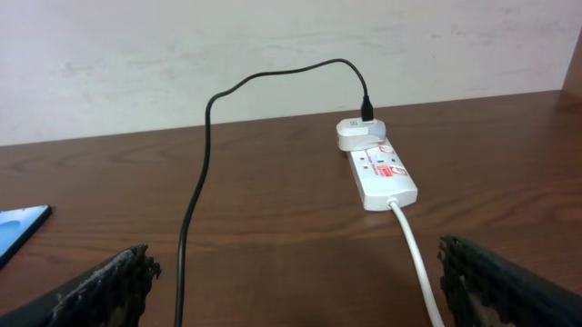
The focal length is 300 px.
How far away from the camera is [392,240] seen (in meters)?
0.30

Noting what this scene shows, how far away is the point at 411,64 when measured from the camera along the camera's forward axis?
1.859 ft

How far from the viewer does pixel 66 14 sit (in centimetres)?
51.4

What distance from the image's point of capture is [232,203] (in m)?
0.38

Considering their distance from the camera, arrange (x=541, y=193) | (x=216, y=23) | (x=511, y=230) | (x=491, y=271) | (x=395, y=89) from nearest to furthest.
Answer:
(x=491, y=271)
(x=511, y=230)
(x=541, y=193)
(x=216, y=23)
(x=395, y=89)

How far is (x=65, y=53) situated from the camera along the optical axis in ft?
1.79

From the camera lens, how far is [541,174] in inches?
14.25

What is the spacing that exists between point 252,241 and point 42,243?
264 millimetres

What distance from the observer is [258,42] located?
0.54m

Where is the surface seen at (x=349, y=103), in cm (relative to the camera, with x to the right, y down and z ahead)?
(12.6, -12.1, 60.4)

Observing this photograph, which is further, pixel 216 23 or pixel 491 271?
pixel 216 23

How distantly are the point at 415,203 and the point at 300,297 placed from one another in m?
0.18

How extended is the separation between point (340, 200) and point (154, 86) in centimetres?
44.0

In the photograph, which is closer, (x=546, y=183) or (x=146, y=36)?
(x=546, y=183)

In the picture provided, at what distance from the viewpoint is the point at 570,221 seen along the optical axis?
29.6cm

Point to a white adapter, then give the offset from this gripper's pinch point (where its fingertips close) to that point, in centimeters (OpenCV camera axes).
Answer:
[356,136], offset (9.6, -7.0, 31.9)

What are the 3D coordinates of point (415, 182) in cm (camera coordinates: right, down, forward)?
(16.5, 2.6, 38.3)

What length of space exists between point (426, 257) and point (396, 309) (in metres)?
0.07
